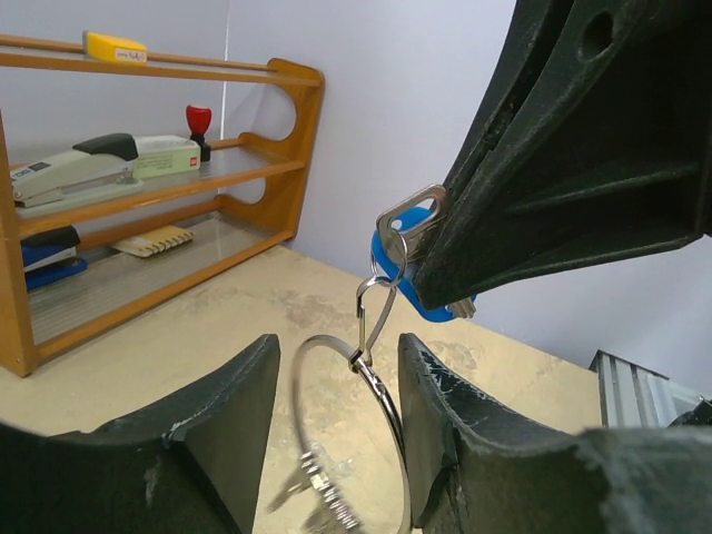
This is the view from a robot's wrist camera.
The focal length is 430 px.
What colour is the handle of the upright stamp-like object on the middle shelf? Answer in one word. Red
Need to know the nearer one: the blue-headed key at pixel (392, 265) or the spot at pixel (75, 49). Should be the blue-headed key at pixel (392, 265).
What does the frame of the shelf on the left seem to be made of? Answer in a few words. Varnished wood
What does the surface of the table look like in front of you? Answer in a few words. Beige with blotchy, worn patches
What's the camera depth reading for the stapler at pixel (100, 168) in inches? Depth: 17.6 inches.
